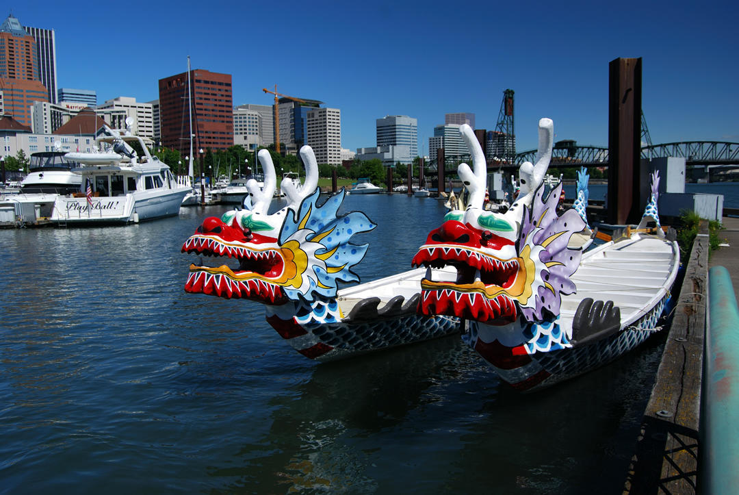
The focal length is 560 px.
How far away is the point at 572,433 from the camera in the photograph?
699cm

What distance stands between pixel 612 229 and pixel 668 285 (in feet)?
46.5

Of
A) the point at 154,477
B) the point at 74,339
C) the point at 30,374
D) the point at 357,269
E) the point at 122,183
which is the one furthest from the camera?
the point at 122,183

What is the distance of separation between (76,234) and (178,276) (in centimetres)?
1574

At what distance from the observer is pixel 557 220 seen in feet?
23.4

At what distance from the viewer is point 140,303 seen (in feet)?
46.7

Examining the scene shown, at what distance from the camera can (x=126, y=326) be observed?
39.7ft

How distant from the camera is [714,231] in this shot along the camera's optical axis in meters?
18.0

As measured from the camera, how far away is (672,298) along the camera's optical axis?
12305 millimetres

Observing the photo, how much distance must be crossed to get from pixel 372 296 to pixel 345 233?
2504 mm

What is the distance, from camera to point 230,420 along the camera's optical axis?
7.57 m

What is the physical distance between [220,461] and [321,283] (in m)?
2.85

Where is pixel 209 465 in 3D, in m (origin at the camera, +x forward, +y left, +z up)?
(6.50, 1.86, -2.53)

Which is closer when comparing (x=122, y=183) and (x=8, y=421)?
(x=8, y=421)

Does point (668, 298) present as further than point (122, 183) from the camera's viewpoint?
No

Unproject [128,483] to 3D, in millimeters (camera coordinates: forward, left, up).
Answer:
(6125, 2640, -2591)

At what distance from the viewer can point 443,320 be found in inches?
416

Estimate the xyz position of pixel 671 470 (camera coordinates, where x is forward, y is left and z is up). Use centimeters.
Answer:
(388, -210, -155)

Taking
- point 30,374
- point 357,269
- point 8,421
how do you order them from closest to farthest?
point 8,421, point 30,374, point 357,269

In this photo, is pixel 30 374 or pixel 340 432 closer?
pixel 340 432

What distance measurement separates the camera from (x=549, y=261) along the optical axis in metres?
7.01

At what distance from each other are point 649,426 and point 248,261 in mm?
5321

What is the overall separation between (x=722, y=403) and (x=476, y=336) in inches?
221
